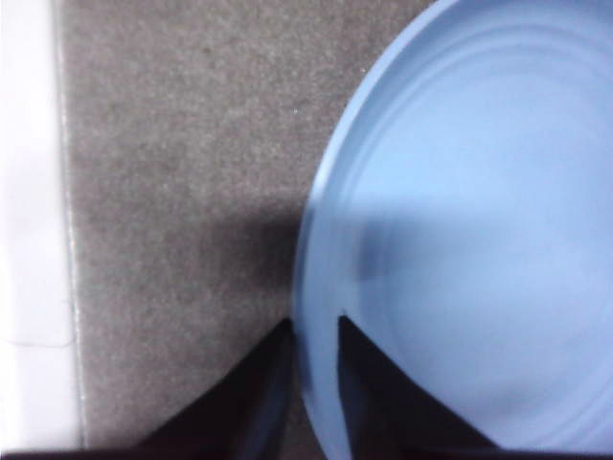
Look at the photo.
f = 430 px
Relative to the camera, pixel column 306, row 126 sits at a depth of 5.3 in.
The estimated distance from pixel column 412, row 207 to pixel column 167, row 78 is 3.2 in.
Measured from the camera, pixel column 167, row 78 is 4.7 in away.
